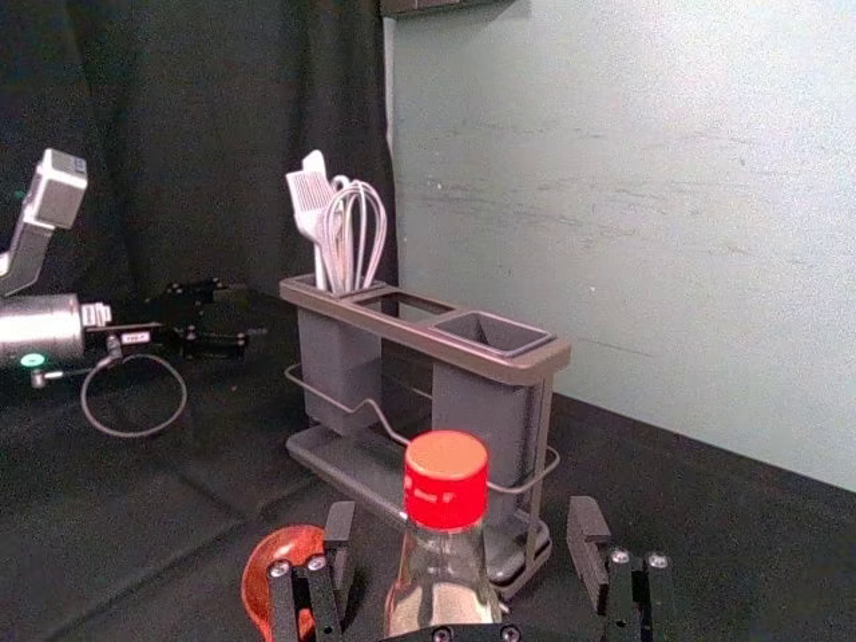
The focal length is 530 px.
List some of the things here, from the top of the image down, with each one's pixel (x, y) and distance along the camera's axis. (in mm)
white spatula: [310, 191], 397 mm
gray utensil holder: [340, 360], 405 mm
gray utensil holder: [506, 417], 307 mm
glass bottle: [442, 578], 182 mm

